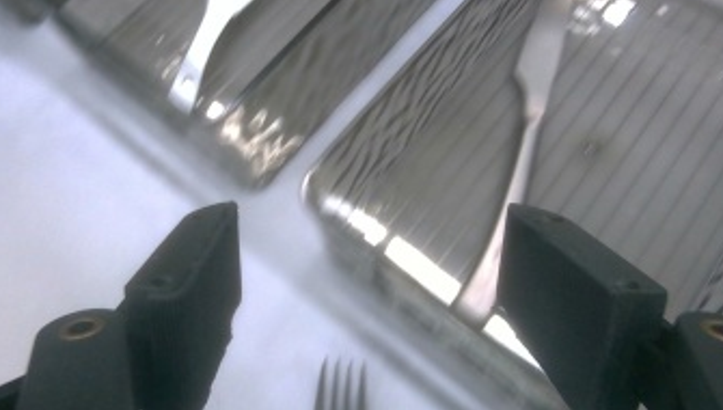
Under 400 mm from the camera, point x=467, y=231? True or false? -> True
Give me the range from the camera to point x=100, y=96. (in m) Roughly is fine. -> Depth: 0.27 m.
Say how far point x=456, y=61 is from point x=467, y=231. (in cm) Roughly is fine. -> It's about 8 cm.
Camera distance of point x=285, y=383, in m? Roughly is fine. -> 0.21 m.
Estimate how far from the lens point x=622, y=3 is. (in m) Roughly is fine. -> 0.28 m.
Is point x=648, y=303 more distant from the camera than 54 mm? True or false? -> True
